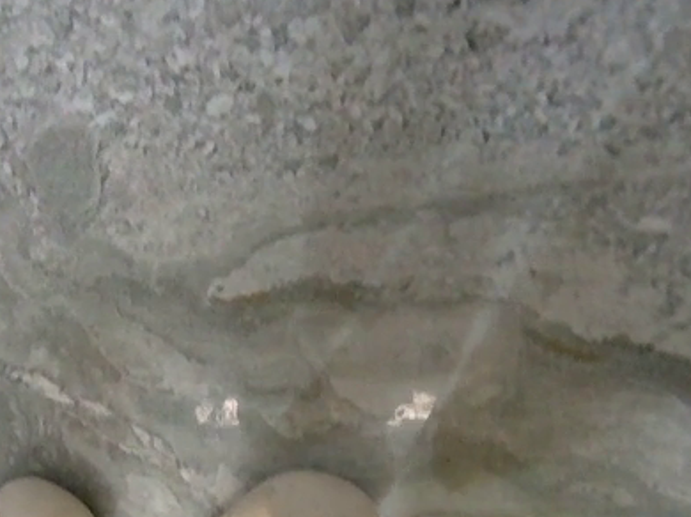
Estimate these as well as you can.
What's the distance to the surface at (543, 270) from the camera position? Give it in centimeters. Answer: 7.9
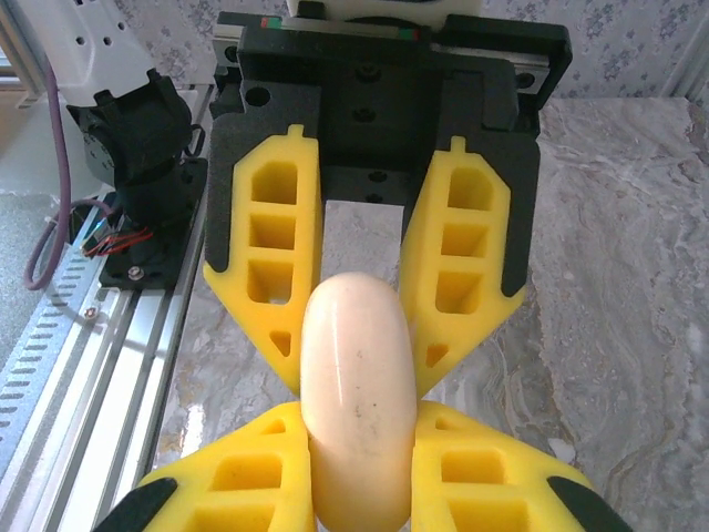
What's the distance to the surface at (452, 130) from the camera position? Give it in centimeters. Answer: 10.6
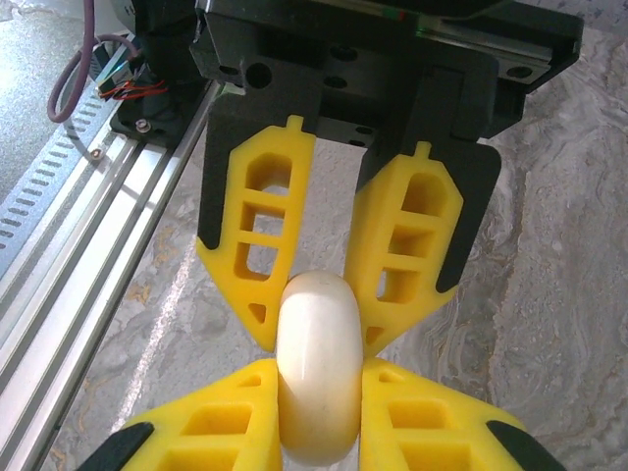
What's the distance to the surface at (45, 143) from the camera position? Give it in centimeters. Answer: 36.8
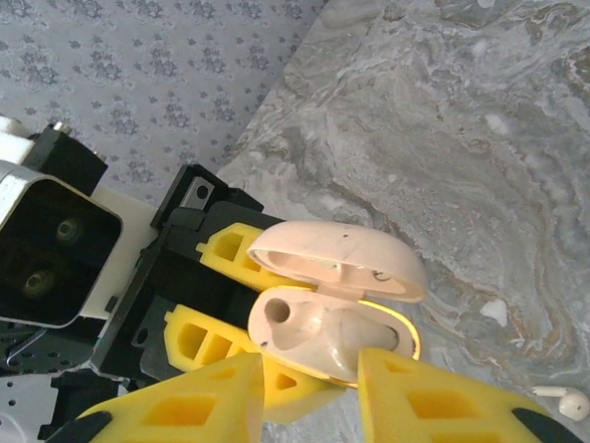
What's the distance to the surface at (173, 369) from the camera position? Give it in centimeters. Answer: 13.4
